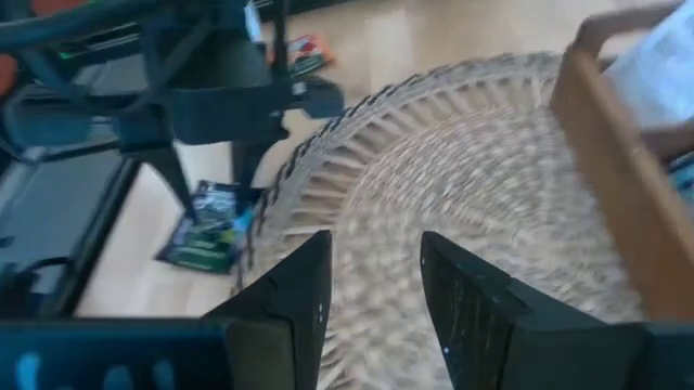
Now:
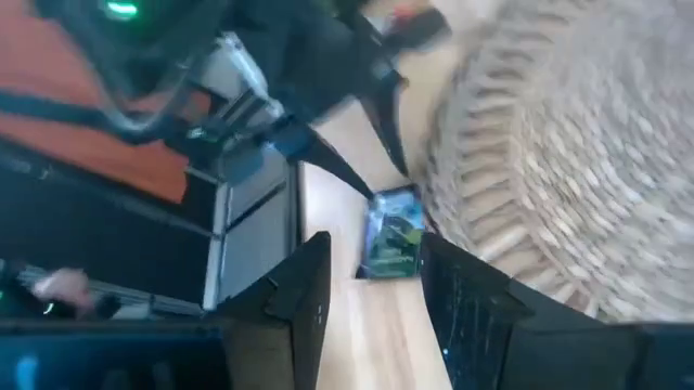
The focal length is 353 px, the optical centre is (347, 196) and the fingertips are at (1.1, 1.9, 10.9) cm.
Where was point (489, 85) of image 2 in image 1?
[350, 145]
